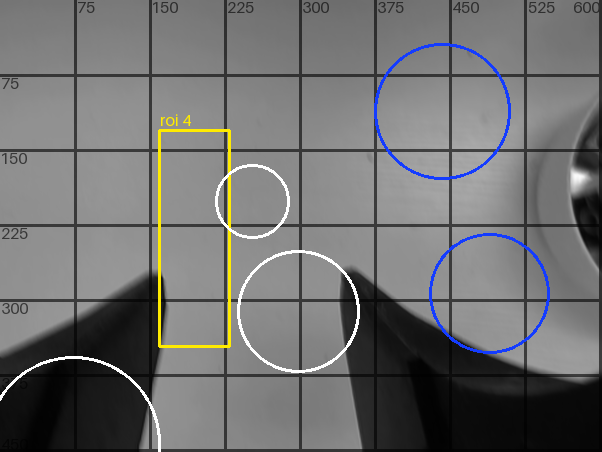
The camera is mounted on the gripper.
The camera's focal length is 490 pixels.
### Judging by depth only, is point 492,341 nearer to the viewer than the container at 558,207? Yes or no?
No.

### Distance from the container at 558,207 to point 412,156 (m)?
0.114 meters.

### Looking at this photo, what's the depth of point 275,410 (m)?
0.377 meters.

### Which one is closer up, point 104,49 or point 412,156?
Point 412,156.

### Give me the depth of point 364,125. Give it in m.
0.367 meters.

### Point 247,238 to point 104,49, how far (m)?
0.219 meters.

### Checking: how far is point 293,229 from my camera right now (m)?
0.377 meters.

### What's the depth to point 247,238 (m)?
0.385 meters.

